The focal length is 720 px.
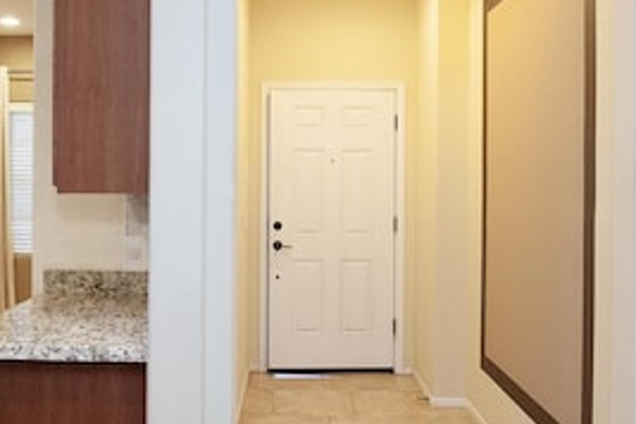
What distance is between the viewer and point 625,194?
2238 mm

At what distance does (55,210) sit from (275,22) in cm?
262

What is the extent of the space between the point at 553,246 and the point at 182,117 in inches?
68.9

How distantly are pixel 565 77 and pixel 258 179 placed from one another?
263 centimetres

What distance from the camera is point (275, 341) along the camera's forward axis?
515 cm

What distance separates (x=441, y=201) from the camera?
4452 mm

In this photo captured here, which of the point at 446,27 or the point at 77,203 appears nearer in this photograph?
the point at 77,203

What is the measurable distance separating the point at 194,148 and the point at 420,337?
326cm

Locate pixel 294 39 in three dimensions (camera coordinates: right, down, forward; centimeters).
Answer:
(-18, -122, 500)

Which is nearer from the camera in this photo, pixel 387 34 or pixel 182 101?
pixel 182 101

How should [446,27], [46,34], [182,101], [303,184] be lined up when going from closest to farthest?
[182,101], [46,34], [446,27], [303,184]

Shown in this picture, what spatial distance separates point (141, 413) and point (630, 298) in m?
1.49

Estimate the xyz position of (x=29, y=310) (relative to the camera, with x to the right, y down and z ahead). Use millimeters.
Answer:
(-1075, 363, 2607)

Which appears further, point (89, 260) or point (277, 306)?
point (277, 306)

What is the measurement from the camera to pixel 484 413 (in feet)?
13.5

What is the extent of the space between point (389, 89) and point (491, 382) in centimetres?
214

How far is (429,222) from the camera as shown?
15.2 ft

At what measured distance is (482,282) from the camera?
4215mm

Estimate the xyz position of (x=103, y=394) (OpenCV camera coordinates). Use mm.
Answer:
(-649, 544, 2138)

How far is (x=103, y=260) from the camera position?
9.41 feet

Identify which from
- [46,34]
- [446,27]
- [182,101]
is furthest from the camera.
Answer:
[446,27]

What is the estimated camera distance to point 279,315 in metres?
5.15

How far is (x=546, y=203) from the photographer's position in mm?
3132
